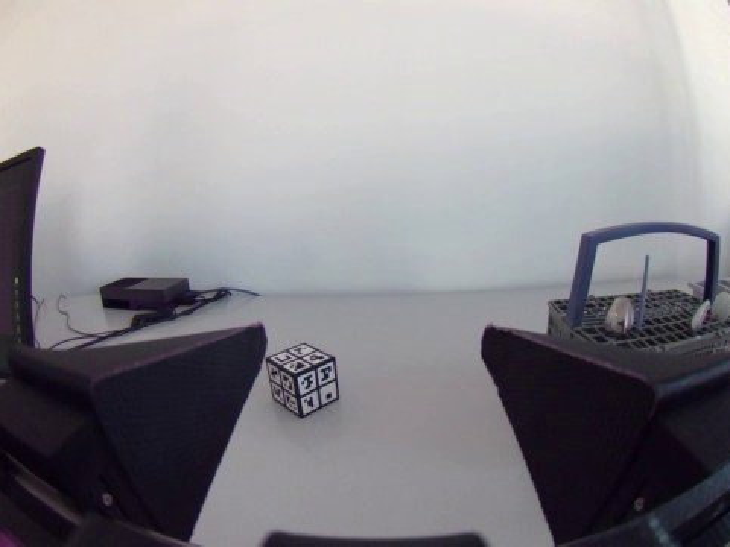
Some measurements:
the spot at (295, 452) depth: 31.1 centimetres
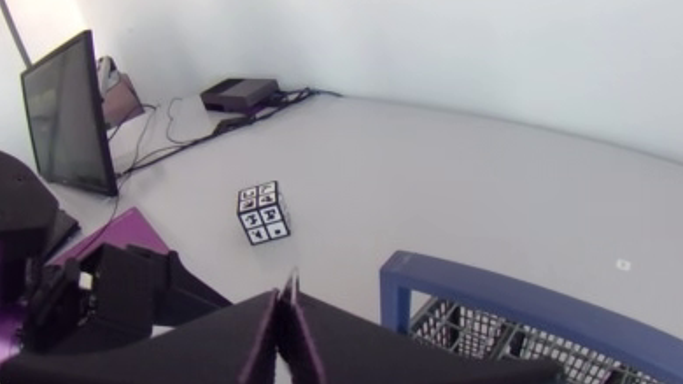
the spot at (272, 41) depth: 102.1 centimetres
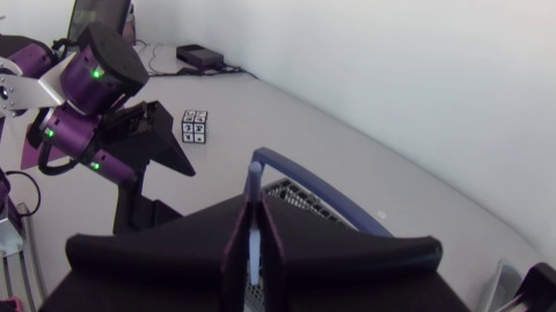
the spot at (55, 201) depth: 39.3 centimetres
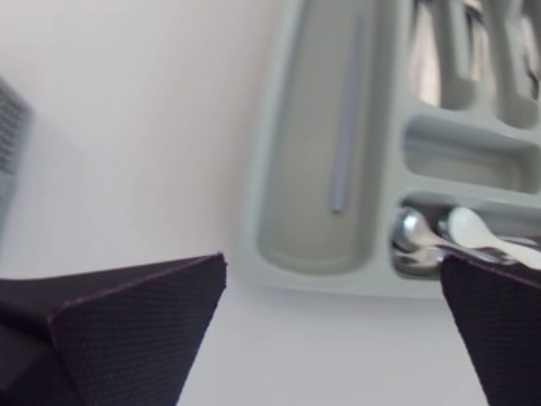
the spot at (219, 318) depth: 22.5 centimetres
